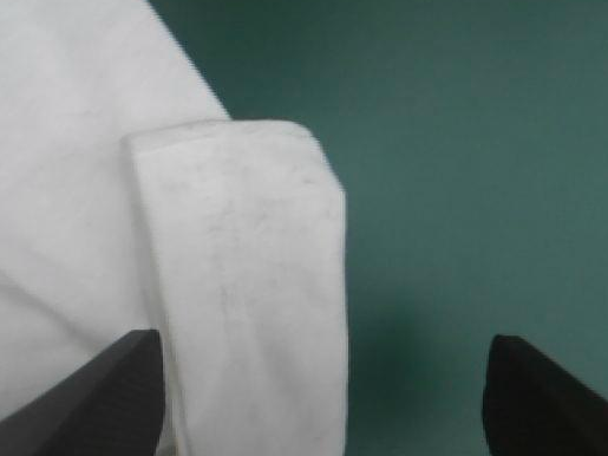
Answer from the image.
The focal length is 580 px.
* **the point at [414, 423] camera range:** 7 in
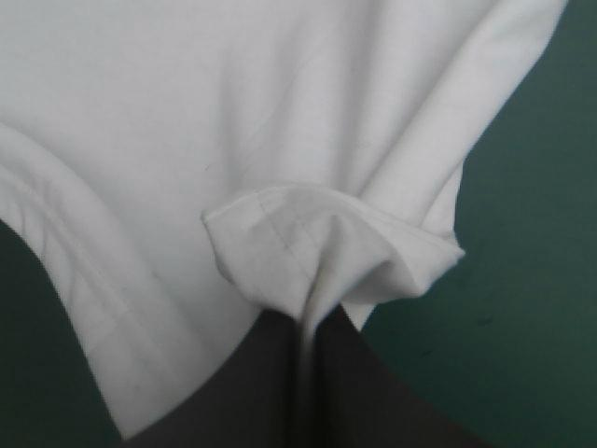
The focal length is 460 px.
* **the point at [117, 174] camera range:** 9 in
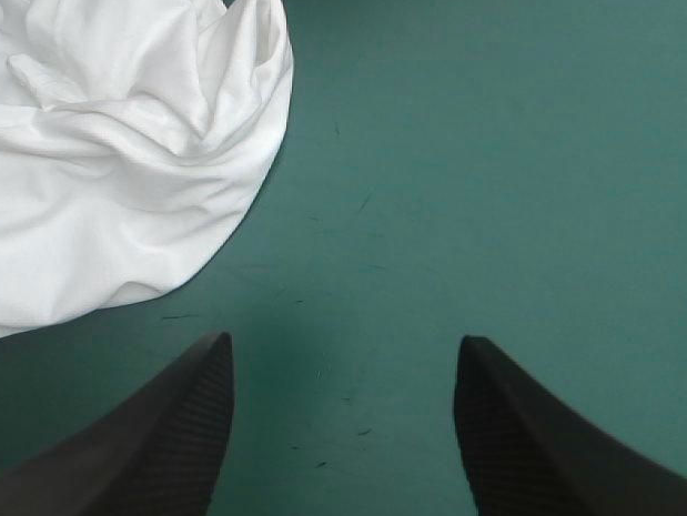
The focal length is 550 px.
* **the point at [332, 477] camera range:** 14 in
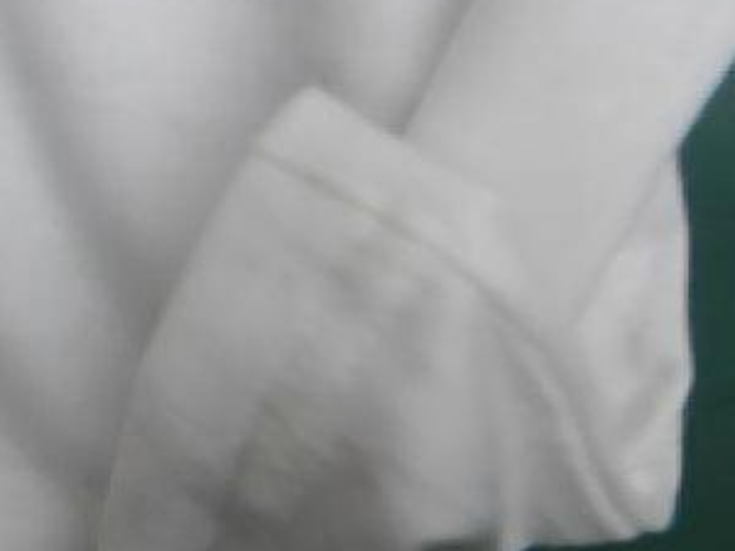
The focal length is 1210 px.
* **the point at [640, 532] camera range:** 6 in
